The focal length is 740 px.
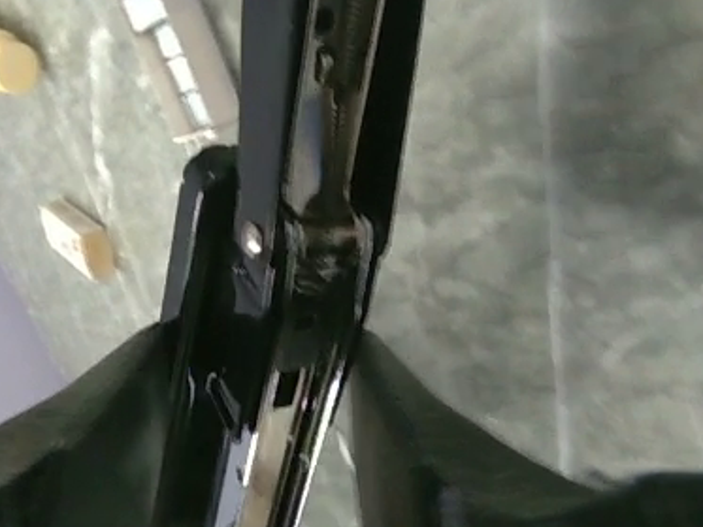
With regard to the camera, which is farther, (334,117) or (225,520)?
(225,520)

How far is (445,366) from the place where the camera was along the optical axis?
0.730 feet

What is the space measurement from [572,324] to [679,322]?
0.03 m

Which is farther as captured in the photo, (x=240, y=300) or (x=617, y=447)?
(x=617, y=447)

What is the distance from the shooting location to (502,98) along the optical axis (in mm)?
161

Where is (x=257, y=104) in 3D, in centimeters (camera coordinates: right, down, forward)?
(-1.4, -2.4, 11.0)

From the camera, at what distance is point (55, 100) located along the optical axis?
36.4 cm

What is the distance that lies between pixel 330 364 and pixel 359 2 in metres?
0.06

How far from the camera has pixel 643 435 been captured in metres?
0.18

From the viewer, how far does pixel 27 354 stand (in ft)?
2.40

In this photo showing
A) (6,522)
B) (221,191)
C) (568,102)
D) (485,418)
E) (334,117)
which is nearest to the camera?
(6,522)

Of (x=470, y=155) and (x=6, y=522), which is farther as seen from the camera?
(x=470, y=155)

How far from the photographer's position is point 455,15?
160mm

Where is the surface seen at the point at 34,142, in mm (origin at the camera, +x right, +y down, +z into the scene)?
(-189, -72, 425)

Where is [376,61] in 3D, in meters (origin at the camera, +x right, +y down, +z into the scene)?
(0.003, -0.029, 0.105)

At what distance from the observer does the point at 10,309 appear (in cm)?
72.2

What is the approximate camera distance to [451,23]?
16.1 centimetres

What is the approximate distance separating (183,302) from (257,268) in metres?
0.02

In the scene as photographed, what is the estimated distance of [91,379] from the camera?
108 millimetres

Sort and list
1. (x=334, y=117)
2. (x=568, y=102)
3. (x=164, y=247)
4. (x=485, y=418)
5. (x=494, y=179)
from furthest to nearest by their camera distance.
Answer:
(x=164, y=247), (x=485, y=418), (x=494, y=179), (x=568, y=102), (x=334, y=117)

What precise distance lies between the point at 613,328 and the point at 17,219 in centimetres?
49.1

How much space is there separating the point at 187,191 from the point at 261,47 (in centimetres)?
3.5

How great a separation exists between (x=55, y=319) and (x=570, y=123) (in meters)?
0.55
